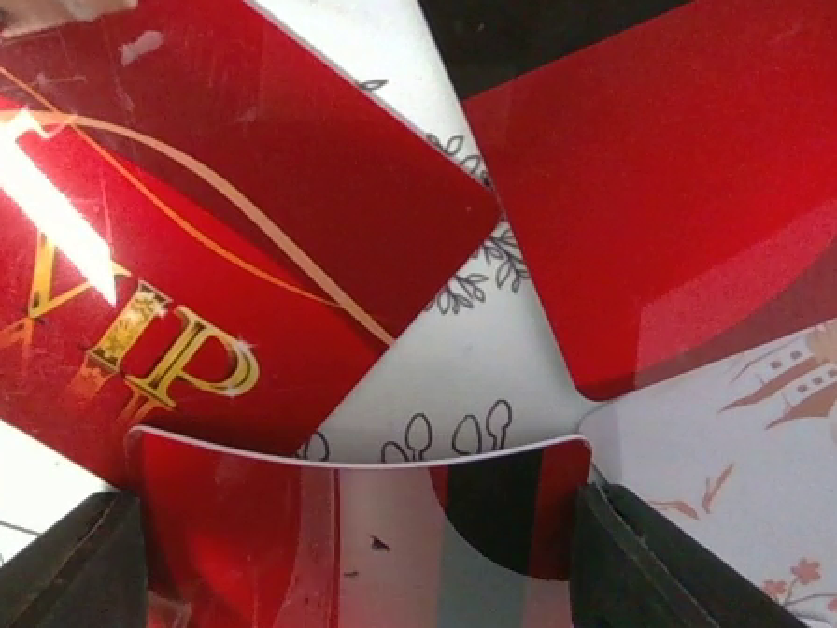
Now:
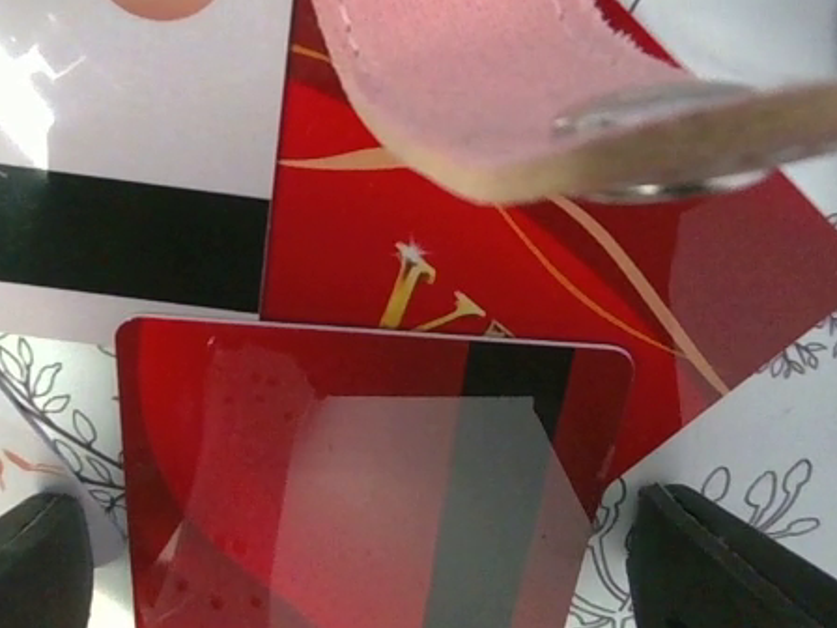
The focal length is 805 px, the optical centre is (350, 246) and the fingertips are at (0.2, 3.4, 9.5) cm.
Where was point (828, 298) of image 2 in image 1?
[469, 224]
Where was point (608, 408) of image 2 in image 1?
[279, 366]
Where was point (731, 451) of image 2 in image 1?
[422, 395]
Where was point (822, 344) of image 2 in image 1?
[484, 275]
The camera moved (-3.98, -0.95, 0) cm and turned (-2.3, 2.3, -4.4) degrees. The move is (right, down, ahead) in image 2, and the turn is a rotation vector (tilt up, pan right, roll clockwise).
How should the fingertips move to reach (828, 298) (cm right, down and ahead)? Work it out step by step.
Match in image 1: (469, 224)
Lens distortion: small
Without the rotation = (469, 224) rotated by (2.3, -2.3, 4.4) degrees = (439, 200)
Shift in x = 439 - 828 = -389 px
Pixels from centre = 439 - 350 = 89 px
Depth = (focal length * move right - pixels from centre * move ahead) / shift = (805 * (-3.98) - 89 * 0) / (-389) = (-3203.9 - 0) / (-389) = -3203.9 / (-389) = 8.2 cm
Right of the camera = (x - centre x) * depth / focal length = (828 - 350) * 8.2 / 805 = 4.9 cm
Down from the camera = (y - centre y) * depth / focal length = (298 - 246) * 8.2 / 805 = 0.5 cm
Offset = (right, down, depth) - fingertips = (4.9, 0.5, 8.2) - (0.2, 3.4, 9.5) = (4.7, -2.9, -1.3) cm
Between the fingers? no
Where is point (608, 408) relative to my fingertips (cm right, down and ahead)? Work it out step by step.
Match in image 1: (279, 366)
Lens distortion: small
Without the rotation = (279, 366) rotated by (2.3, -2.3, 4.4) degrees = (239, 327)
Shift in x = 239 - 608 = -369 px
Pixels from centre = 239 - 350 = -111 px
Depth = (focal length * move right - pixels from centre * move ahead) / shift = (805 * (-3.98) - (-111) * 0) / (-369) = (-3203.9 - 0) / (-369) = -3203.9 / (-369) = 8.7 cm
Right of the camera = (x - centre x) * depth / focal length = (608 - 350) * 8.7 / 805 = 2.8 cm
Down from the camera = (y - centre y) * depth / focal length = (408 - 246) * 8.7 / 805 = 1.8 cm
Offset = (right, down, depth) - fingertips = (2.8, 1.8, 8.7) - (0.2, 3.4, 9.5) = (2.6, -1.6, -0.8) cm
Between the fingers? maybe
